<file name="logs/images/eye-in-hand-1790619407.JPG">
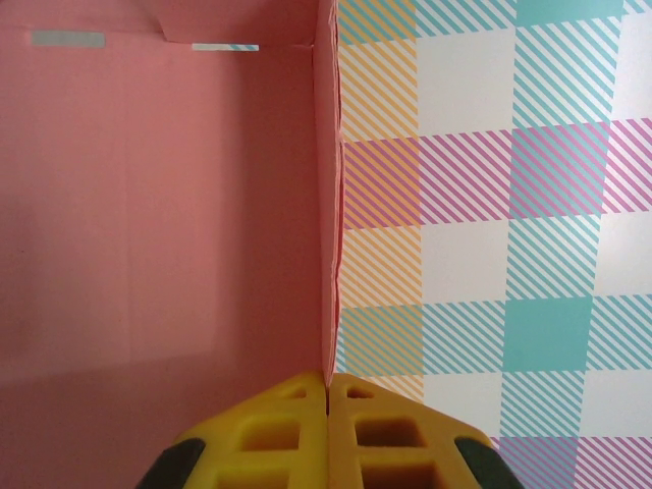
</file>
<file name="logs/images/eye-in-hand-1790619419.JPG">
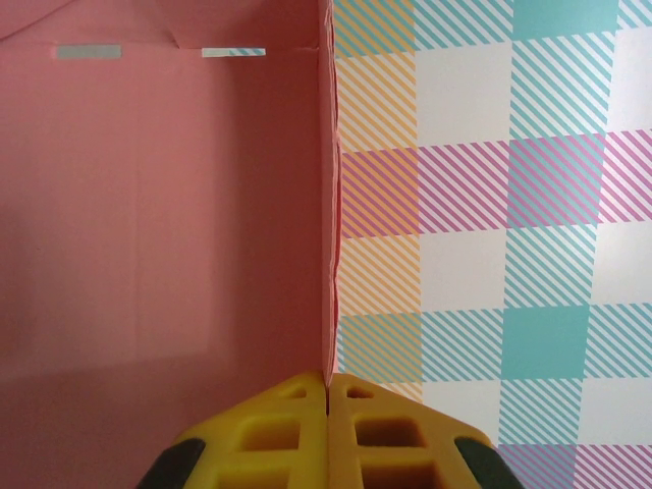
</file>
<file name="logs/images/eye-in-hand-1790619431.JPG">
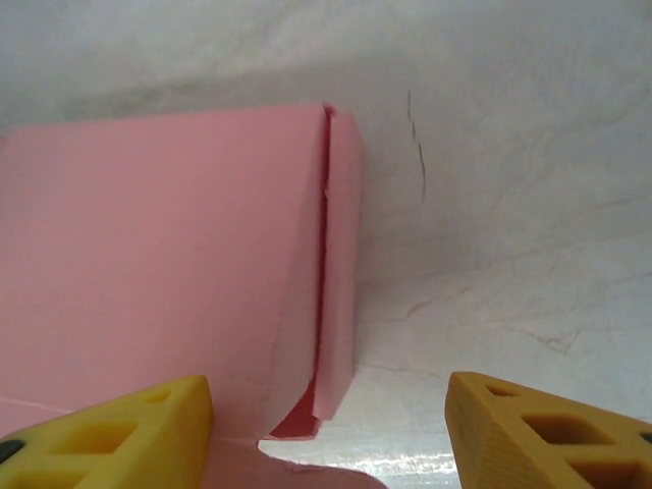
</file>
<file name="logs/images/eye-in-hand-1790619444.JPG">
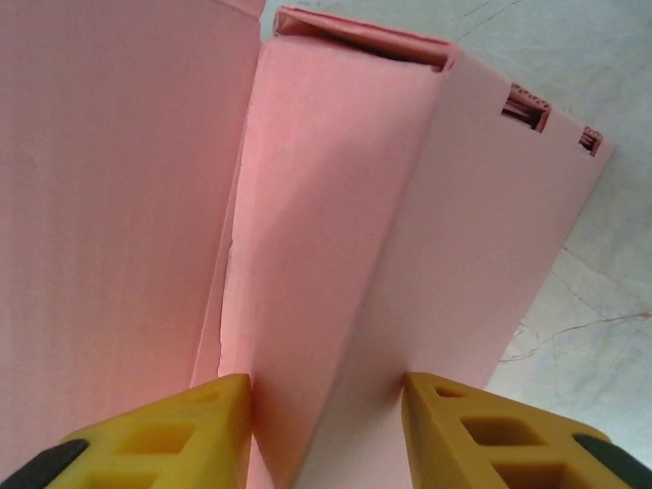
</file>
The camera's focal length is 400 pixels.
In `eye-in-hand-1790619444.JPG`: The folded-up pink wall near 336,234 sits 7 cm from the camera.
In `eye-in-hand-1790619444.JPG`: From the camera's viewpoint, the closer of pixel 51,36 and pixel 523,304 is pixel 51,36.
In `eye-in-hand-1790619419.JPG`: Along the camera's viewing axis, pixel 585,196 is 38 cm out.
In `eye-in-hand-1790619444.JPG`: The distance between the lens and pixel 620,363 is 12 cm.
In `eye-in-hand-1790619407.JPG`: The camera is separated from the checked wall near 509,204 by 39 cm.
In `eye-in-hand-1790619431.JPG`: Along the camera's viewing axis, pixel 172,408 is 7 cm out.
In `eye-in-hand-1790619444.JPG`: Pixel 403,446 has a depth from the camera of 11 cm.
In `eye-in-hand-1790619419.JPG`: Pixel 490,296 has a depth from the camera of 42 cm.
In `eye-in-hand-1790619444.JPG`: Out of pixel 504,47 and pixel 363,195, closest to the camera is pixel 363,195.
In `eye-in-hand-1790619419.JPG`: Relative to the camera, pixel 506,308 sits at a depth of 42 cm.
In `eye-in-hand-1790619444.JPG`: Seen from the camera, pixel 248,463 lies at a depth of 9 cm.
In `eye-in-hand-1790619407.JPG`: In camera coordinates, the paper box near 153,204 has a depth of 12 cm.
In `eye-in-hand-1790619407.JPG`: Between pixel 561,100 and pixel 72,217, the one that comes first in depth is pixel 72,217.
